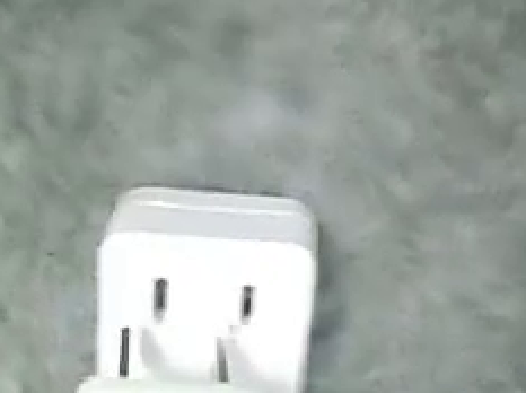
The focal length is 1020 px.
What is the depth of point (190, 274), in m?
0.138
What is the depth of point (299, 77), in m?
0.154
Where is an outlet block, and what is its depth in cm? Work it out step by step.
Position in the image: (208, 260)
Opposite edges: (98, 306), (309, 330)
Size in pixels = sqrt((309 - 98)^2 + (330 - 306)^2) = 212 px
True size: about 2.9 cm
Depth = focal length * true size / size in pixels = 1020 * 2.9 / 212 = 14.0 cm
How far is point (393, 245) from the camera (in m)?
0.166
